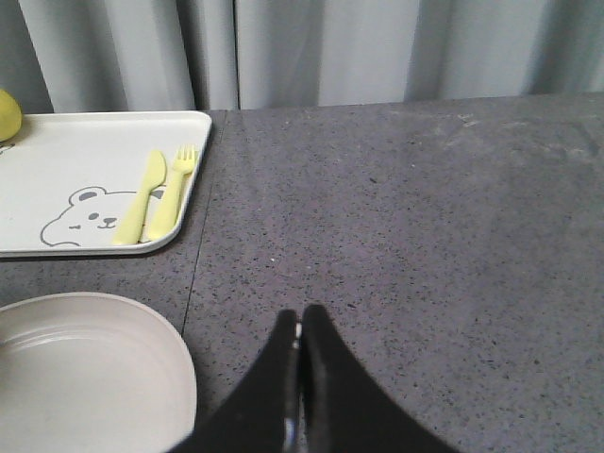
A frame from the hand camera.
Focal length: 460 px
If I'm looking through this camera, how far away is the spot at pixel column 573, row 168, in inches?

around 19.6 in

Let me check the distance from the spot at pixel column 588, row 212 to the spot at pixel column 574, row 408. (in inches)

around 8.6 in

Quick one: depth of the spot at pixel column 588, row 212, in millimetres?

around 435 mm

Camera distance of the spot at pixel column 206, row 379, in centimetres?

around 30.7 cm

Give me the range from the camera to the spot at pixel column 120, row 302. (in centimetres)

around 32.5 cm

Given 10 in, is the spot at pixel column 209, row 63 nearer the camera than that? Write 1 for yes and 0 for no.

0

